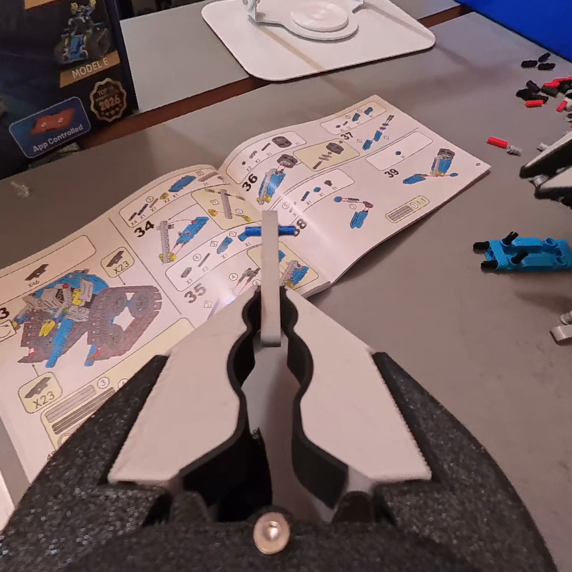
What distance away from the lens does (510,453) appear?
16.3 cm

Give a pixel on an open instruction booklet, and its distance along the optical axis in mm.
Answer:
(350,184), 249 mm

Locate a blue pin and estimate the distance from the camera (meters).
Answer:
(287,231), 0.217 meters

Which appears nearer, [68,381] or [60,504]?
[60,504]

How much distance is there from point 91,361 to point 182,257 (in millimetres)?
76

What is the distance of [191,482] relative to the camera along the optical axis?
60 millimetres

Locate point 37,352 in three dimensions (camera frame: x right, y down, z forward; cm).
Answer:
(-13.3, 3.6, 16.8)

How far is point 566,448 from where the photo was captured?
16.6 centimetres

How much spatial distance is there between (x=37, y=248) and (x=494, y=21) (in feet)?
1.819

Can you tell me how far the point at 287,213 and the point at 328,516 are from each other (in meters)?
0.179

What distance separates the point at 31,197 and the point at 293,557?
277mm

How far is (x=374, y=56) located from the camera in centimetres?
36.8

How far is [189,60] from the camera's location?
13.50 inches

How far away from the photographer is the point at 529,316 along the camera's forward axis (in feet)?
0.690

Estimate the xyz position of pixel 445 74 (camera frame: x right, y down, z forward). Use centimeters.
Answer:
(16.1, -21.1, 36.5)

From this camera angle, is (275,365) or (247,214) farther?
(247,214)

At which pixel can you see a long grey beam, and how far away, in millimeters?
(270,264), 144 millimeters

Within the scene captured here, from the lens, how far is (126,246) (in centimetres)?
20.2

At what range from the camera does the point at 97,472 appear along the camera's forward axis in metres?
0.059
